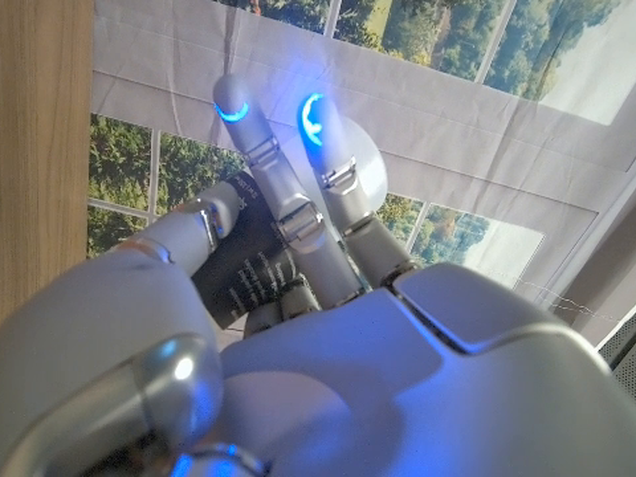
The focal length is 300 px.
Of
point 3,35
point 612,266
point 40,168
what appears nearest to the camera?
point 3,35

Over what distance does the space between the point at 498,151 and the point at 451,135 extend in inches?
2.84

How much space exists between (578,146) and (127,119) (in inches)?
23.94

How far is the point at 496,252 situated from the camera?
0.49 m

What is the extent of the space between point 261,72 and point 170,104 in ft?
0.41

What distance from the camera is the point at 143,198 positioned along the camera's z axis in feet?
1.34

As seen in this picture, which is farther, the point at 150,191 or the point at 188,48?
the point at 150,191

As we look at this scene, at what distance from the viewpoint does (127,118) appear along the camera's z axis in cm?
37.5

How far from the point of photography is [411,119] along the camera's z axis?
40.6 cm

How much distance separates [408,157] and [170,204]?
13.53 inches

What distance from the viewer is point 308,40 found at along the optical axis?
36.4 centimetres

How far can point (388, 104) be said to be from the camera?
1.300 feet

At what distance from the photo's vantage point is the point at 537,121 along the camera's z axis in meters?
0.42

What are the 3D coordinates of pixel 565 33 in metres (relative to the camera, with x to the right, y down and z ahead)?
(0.294, -0.225, 0.387)

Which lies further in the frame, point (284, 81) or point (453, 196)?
point (453, 196)

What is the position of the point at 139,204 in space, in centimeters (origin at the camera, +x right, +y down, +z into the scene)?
(-26.0, -4.5, 41.3)

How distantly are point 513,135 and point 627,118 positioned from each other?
145mm

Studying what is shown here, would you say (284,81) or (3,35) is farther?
(284,81)

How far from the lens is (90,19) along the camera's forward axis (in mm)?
334

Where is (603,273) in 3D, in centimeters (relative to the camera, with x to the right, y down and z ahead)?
(45.0, 5.2, 51.0)

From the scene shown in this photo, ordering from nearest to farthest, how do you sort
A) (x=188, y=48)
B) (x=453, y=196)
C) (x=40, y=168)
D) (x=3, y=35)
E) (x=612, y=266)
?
(x=3, y=35) < (x=40, y=168) < (x=188, y=48) < (x=453, y=196) < (x=612, y=266)

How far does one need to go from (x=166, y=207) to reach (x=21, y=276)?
0.18 meters

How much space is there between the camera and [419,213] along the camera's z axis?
0.46 m
